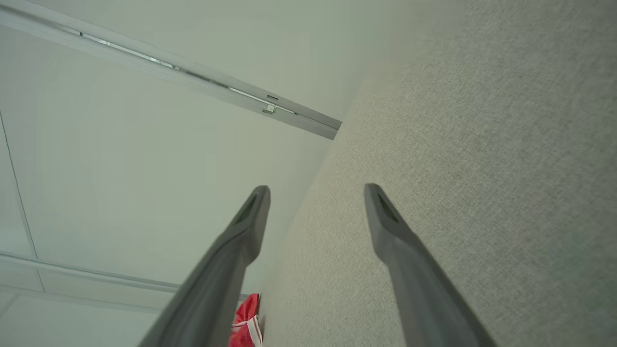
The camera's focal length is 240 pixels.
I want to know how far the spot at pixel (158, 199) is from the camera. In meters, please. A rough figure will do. Approx. 0.83 m
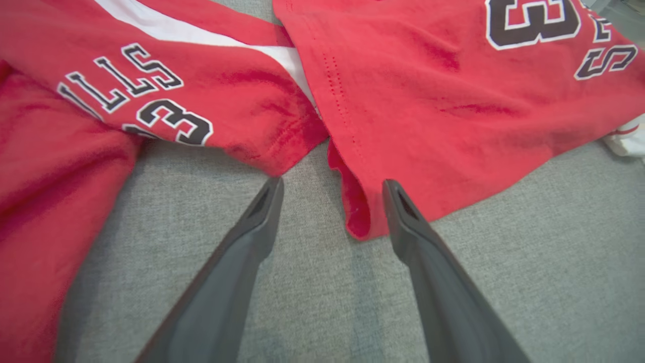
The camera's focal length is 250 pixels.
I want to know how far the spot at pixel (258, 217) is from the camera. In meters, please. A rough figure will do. Approx. 0.08 m
